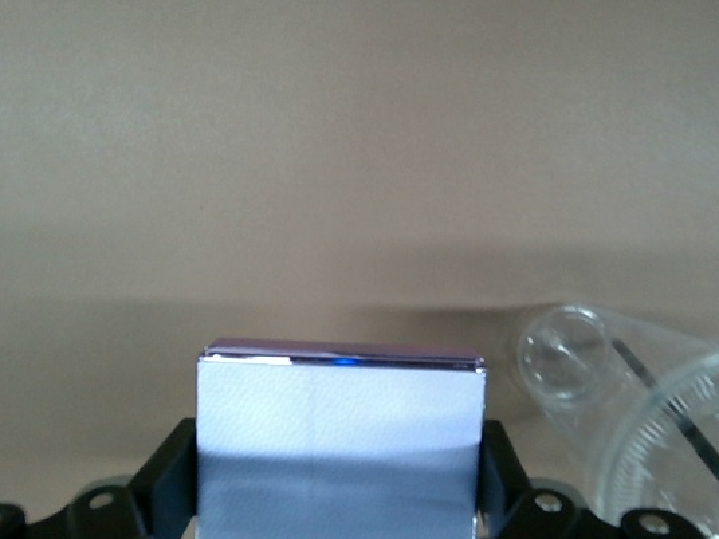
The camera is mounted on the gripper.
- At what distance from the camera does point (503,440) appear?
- The depth is 0.136 m.
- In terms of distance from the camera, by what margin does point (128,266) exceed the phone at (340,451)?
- Just about 0.156 m.
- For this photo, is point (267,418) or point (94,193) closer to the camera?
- That would be point (267,418).
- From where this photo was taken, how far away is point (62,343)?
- The depth is 0.297 m.
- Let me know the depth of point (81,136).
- It's about 0.277 m away.
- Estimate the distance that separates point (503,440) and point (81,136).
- ~0.260 m
